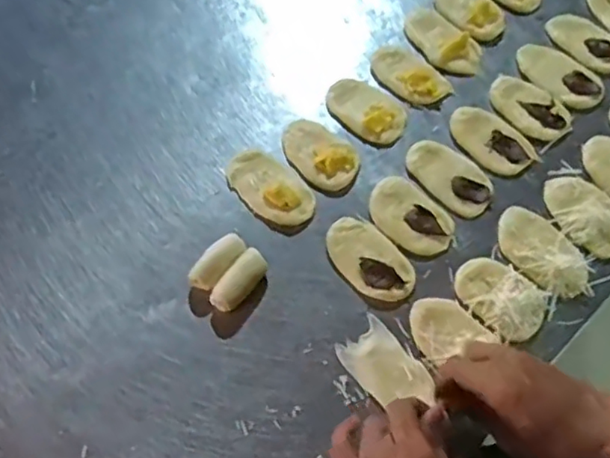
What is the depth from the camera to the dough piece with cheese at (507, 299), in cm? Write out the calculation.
Edge pixels: (458, 268), (540, 326)
Actual size parallel to the image plane ≈ 9.3 cm
Apparent size = √((540 - 458)² + (326 - 268)²) = 100 px
Focal length ≈ 590 px
Distance = focal length · actual size / apparent size = 590 · 9.3 / 100 = 54.9 cm
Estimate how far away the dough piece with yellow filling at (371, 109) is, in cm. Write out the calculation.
Edge pixels: (328, 90), (402, 134)
Actual size parallel to the image plane ≈ 9.2 cm
Apparent size = √((402 - 328)² + (134 - 90)²) = 86 px
Distance = focal length · actual size / apparent size = 590 · 9.2 / 86 = 63.1 cm
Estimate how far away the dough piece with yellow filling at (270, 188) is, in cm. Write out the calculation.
Edge pixels: (237, 154), (304, 223)
Actual size parallel to the image plane ≈ 9.7 cm
Apparent size = √((304 - 237)² + (223 - 154)²) = 96 px
Distance = focal length · actual size / apparent size = 590 · 9.7 / 96 = 59.6 cm
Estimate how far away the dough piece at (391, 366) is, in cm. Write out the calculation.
Edge pixels: (361, 334), (431, 406)
Actual size parallel to the image plane ≈ 9.1 cm
Apparent size = √((431 - 361)² + (406 - 334)²) = 100 px
Distance = focal length · actual size / apparent size = 590 · 9.1 / 100 = 53.7 cm
